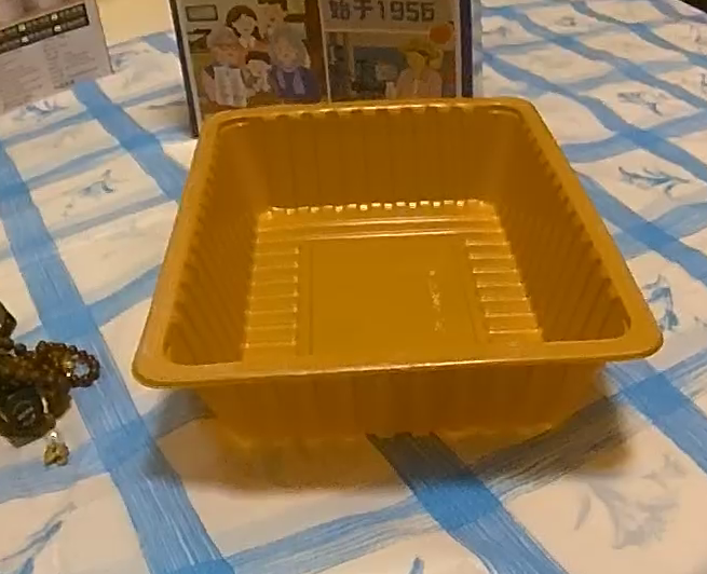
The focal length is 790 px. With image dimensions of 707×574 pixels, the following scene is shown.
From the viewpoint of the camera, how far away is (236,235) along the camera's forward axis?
0.464m

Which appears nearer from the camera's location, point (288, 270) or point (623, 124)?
point (288, 270)

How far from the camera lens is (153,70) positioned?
2.630 ft

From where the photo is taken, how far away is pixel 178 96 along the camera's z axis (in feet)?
2.403

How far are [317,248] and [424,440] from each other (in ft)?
0.566

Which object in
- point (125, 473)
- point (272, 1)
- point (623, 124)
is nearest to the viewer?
point (125, 473)

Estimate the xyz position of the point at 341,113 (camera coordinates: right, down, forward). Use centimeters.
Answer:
(-0.5, -11.2, 51.6)

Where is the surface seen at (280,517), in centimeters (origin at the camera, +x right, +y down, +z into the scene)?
(-2.9, 9.4, 32.0)

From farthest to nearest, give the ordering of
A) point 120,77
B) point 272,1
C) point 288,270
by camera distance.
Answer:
point 120,77, point 272,1, point 288,270

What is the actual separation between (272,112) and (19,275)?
0.196 m

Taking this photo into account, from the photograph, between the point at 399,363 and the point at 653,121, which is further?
the point at 653,121

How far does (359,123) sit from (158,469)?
0.886 ft

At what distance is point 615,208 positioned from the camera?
531mm

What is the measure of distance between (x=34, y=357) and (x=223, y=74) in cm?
29.7

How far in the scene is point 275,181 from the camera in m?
0.527

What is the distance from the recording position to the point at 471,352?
1.040 ft

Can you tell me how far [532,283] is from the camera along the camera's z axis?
44.5cm

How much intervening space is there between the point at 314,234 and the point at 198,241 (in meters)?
0.119

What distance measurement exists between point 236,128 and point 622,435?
11.98 inches

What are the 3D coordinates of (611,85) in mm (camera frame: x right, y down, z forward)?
(245, -193, 719)

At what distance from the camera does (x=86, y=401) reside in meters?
0.394

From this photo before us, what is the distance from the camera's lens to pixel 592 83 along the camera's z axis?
2.358 feet

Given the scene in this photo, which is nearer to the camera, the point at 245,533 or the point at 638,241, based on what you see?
the point at 245,533
